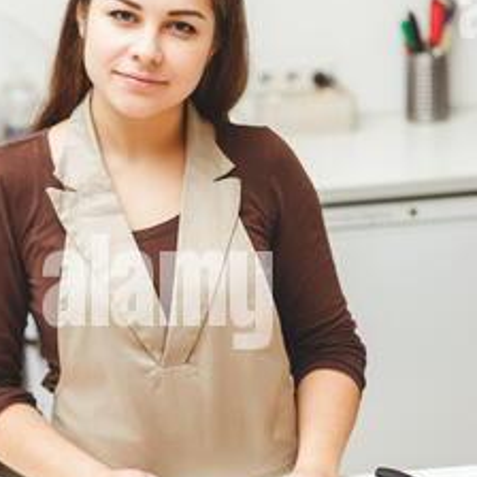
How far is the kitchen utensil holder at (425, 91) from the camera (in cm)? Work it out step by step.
Endpoints: (428, 50), (427, 122)
Real span ≈ 19.6 cm
Span in pixels = sqrt((428 - 427)^2 + (122 - 50)^2) = 72 px
Focal length ≈ 1110 px
Distance = focal length * real span / span in pixels = 1110 * 19.6 / 72 = 302.2 cm
